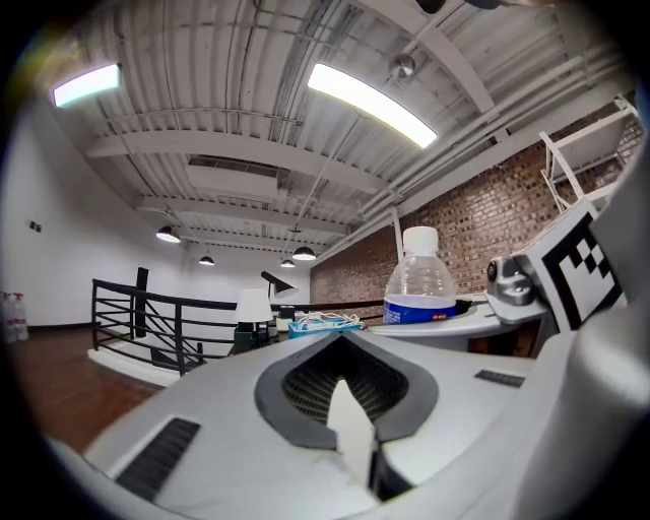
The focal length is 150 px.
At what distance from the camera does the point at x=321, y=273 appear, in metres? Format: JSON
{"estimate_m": 5.24}
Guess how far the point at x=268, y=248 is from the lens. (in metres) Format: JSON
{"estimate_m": 4.85}
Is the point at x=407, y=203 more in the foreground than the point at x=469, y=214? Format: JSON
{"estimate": false}
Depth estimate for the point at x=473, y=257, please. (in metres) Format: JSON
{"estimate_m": 1.39}
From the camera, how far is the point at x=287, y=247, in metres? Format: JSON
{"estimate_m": 4.89}
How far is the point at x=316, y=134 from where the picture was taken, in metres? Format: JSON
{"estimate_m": 1.60}
